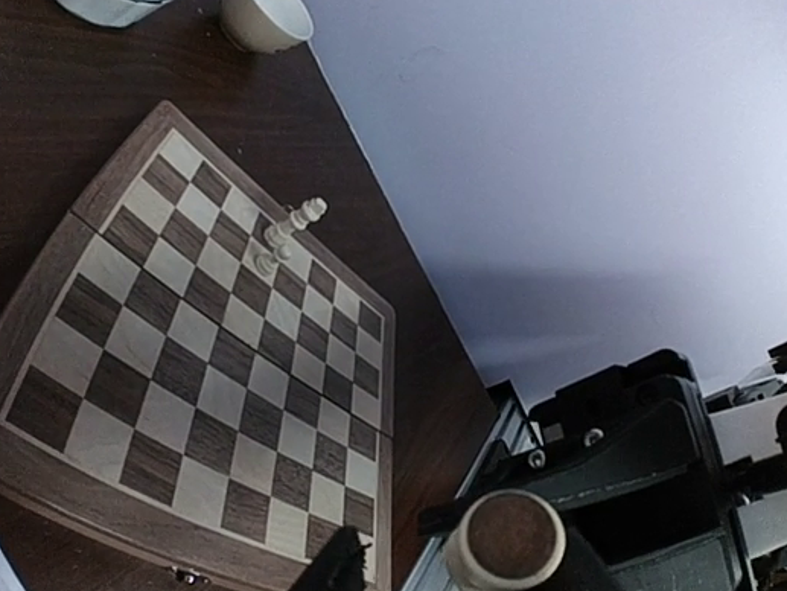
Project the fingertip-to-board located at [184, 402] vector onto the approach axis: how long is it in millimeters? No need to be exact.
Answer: 134 millimetres
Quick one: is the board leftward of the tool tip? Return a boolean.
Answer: true
